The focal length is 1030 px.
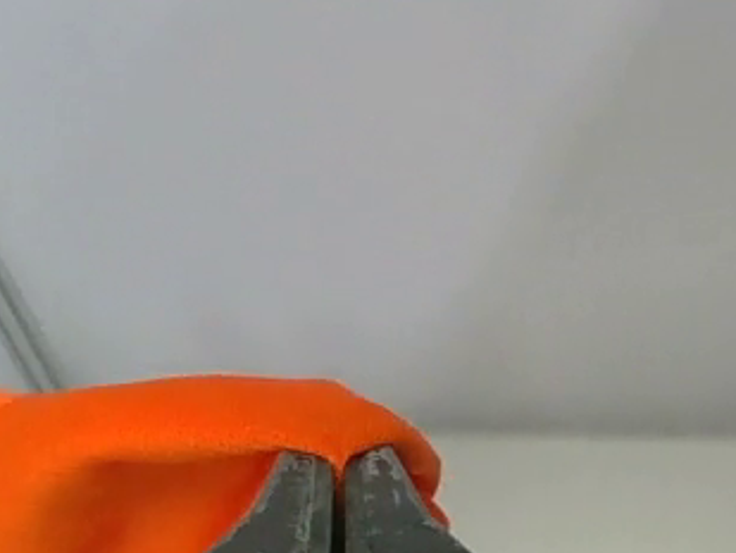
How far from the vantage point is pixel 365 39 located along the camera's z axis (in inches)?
30.70

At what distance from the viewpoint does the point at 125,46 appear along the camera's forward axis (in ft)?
2.858

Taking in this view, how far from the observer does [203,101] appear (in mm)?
869

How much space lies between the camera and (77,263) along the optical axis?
1.038 metres

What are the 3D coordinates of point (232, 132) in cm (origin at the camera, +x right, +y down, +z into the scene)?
(-11.5, -12.1, 87.3)

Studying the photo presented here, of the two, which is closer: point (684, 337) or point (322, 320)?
point (684, 337)

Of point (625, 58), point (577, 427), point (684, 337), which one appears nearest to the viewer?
point (625, 58)

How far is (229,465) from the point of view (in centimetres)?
14.5

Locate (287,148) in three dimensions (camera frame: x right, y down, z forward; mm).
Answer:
(-68, -105, 860)

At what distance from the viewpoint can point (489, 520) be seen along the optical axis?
79.8 cm

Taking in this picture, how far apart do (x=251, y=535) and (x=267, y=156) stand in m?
0.786

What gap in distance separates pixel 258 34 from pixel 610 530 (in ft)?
1.524

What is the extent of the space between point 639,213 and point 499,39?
0.538 ft

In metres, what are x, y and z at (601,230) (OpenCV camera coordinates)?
(0.176, -0.034, 0.783)

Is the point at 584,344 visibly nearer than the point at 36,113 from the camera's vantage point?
Yes

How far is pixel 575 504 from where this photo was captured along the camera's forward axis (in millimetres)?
783

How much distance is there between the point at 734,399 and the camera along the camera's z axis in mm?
814

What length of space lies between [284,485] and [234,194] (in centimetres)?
80.4

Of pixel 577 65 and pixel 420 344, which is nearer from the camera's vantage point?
pixel 577 65

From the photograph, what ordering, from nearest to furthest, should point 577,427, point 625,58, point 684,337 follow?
point 625,58, point 684,337, point 577,427

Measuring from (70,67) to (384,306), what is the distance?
34.8cm

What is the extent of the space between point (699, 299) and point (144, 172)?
0.494 meters

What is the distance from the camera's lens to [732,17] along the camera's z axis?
2.194 feet
